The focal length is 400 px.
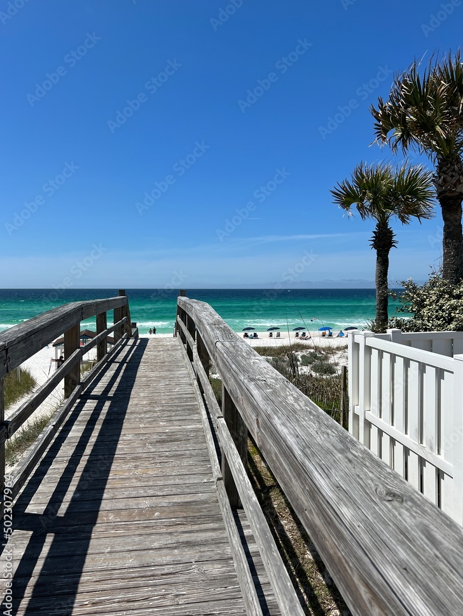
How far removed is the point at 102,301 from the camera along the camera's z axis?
18.6ft

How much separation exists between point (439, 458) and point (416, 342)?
4.78 ft

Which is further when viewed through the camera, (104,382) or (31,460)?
(104,382)

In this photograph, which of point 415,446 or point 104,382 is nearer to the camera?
point 415,446

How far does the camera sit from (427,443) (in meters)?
2.81

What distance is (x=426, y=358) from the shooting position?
279cm

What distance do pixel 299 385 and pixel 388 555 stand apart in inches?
272

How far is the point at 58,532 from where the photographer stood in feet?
7.30

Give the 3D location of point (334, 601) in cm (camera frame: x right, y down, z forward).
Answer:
(62, 175, 239)

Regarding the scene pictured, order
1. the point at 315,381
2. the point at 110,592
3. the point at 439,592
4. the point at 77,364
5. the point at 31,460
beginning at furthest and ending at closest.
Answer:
the point at 315,381 > the point at 77,364 > the point at 31,460 > the point at 110,592 > the point at 439,592

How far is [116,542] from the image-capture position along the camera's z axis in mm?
2141

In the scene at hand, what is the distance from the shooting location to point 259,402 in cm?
137

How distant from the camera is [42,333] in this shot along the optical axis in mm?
2843

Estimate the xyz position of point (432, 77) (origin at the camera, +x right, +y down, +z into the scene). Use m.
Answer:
(3.48, -4.00, 6.96)

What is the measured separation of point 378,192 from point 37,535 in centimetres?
1004

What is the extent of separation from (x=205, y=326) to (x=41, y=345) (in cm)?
121

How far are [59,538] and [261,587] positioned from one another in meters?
1.12

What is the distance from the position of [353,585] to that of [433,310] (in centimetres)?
643

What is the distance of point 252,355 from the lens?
2052mm

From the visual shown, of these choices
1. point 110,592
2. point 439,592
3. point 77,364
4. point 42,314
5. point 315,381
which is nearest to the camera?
point 439,592

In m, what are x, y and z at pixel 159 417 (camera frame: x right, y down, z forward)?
(-0.69, 1.06, 3.86)

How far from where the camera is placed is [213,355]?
2.70 metres

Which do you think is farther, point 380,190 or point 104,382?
point 380,190
